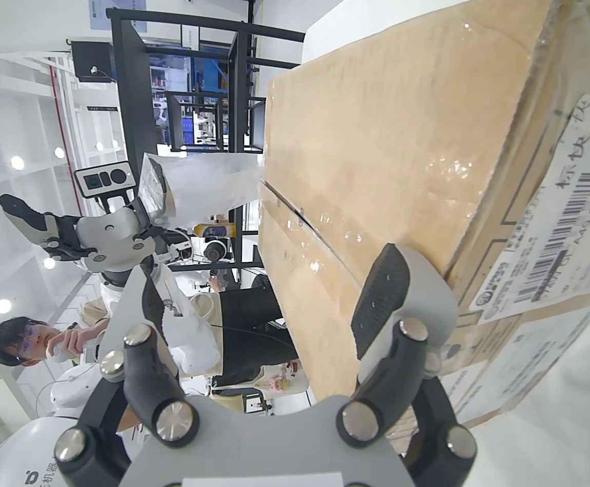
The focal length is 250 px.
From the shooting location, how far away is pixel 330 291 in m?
0.17

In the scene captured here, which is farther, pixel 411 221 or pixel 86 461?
pixel 411 221

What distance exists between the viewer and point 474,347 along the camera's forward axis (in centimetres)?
11.0

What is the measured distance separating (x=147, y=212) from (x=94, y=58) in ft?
12.61

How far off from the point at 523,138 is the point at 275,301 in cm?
99.0

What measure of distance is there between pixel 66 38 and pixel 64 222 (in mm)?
3985

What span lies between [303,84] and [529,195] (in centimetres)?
16.6

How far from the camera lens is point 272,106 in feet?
0.84

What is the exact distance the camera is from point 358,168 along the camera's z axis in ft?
0.43

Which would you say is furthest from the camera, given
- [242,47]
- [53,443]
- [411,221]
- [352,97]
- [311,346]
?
[242,47]

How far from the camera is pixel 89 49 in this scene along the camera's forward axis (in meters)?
2.49

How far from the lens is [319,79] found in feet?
0.53

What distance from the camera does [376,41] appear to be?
107 millimetres

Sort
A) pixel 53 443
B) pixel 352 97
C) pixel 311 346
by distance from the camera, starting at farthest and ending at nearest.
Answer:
pixel 53 443 > pixel 311 346 > pixel 352 97

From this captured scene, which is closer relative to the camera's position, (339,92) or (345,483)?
(345,483)

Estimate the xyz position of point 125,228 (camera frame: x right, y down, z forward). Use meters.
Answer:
(-0.177, -0.014, 0.246)

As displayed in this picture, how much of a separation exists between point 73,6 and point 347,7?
12.725 ft

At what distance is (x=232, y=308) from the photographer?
93.6 centimetres

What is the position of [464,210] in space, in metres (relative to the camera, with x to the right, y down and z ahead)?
(0.053, -0.010, 0.078)

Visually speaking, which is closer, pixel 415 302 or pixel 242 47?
pixel 415 302

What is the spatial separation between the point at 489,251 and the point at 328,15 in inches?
23.31

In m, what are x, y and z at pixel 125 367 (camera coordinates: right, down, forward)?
(-0.049, 0.036, 0.068)

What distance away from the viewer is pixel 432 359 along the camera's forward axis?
0.256 feet
